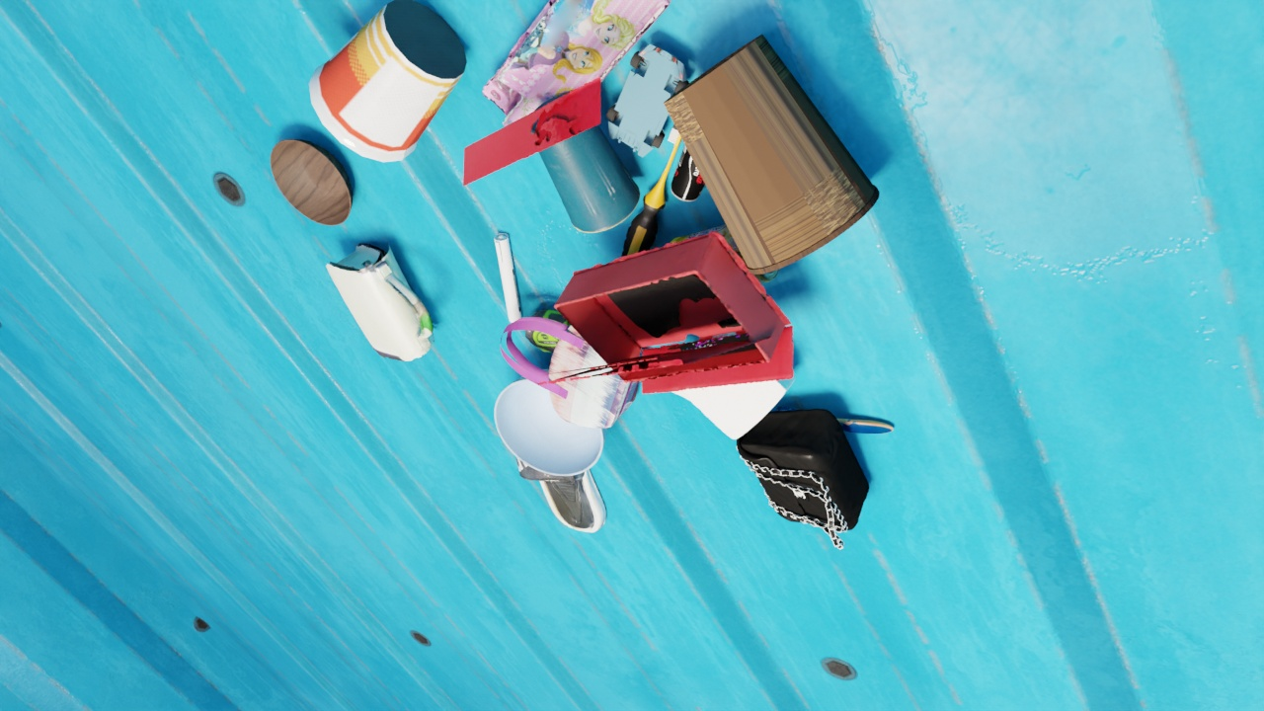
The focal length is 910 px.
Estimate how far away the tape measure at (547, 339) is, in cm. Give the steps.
Edge pixels: (557, 310), (536, 347)
Physical size parallel to the image plane: about 5.3 cm
Size in the image = sqrt((557 - 536)^2 + (347 - 310)^2) = 43 px
Depth = focal length * physical size / size in the image = 910 * 5.3 / 43 = 112.2 cm
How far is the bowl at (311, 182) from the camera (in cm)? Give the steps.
Edge pixels: (276, 144), (348, 216)
Physical size parallel to the image plane: about 12.8 cm
Size in the image = sqrt((348 - 276)^2 + (216 - 144)^2) = 102 px
Depth = focal length * physical size / size in the image = 910 * 12.8 / 102 = 114.2 cm
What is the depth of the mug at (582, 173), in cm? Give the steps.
Edge pixels: (571, 137), (615, 227)
Physical size parallel to the image plane: about 9.8 cm
Size in the image = sqrt((615 - 571)^2 + (227 - 137)^2) = 100 px
Depth = focal length * physical size / size in the image = 910 * 9.8 / 100 = 89.2 cm
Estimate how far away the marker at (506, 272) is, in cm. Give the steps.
Edge pixels: (500, 231), (515, 321)
Physical size parallel to the image plane: about 11.1 cm
Size in the image = sqrt((515 - 500)^2 + (321 - 231)^2) = 91 px
Depth = focal length * physical size / size in the image = 910 * 11.1 / 91 = 111.0 cm
